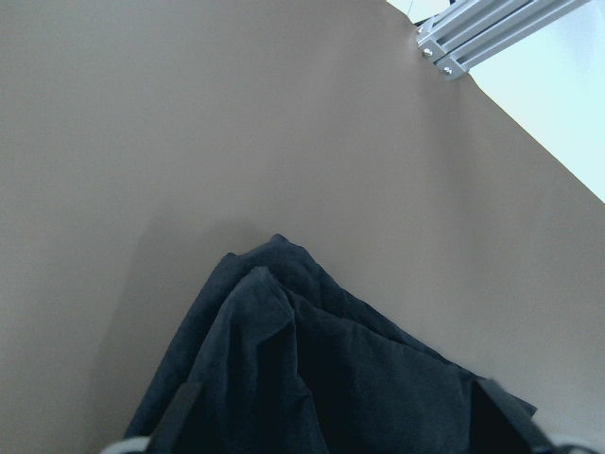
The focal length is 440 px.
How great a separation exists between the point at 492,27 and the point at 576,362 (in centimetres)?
38.6

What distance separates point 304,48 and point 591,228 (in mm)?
464

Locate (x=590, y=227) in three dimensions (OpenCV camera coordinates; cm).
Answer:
(38.8, -0.3, 59.2)

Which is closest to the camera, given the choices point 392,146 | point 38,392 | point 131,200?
point 38,392

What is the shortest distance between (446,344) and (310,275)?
15.8 cm

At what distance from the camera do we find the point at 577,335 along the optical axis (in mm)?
522

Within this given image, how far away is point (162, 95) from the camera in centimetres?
31.8

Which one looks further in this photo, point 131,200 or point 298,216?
point 298,216

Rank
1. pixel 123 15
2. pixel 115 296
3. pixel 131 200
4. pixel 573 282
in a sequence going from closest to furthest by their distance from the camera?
1. pixel 115 296
2. pixel 131 200
3. pixel 123 15
4. pixel 573 282

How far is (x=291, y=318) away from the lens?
0.951 feet

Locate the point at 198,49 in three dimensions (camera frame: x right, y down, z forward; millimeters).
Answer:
(-81, -140, 343)

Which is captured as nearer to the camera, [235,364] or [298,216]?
[235,364]

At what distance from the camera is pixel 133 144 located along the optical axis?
295mm

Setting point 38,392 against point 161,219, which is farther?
point 161,219

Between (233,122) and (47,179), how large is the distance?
13.9cm

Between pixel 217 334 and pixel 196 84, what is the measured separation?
0.189 metres

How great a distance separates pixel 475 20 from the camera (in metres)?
0.451

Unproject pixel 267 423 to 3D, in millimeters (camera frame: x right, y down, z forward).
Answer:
(-22, 120, 272)

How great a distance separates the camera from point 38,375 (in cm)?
23.2

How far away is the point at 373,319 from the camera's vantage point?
1.172 feet

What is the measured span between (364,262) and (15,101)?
0.273 meters

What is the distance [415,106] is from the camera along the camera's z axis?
1.514 feet

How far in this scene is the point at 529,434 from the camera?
113 mm
